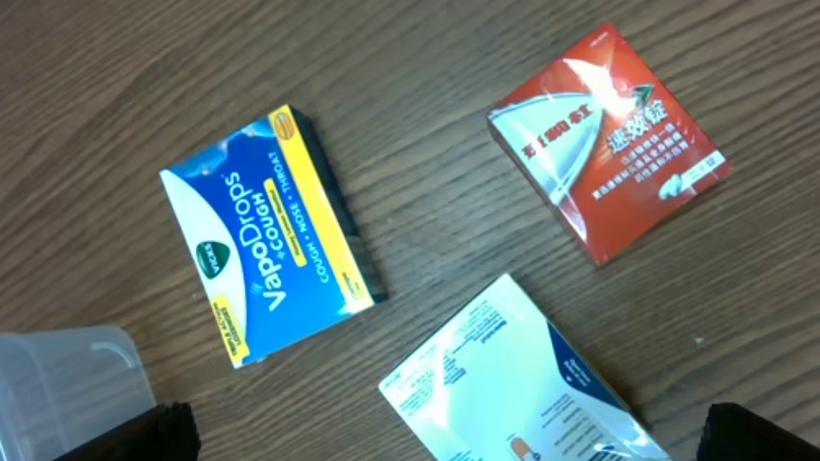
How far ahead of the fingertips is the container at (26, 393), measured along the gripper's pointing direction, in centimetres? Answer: Close to 10.5 centimetres.
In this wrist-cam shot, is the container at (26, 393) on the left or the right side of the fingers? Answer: I'd say left.
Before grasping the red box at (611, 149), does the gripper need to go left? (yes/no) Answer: no
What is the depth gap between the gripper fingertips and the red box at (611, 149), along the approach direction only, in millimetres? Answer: 161 millimetres ahead.
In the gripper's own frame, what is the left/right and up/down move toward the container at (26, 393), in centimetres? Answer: Go 18.0 centimetres left and 8.4 centimetres down.
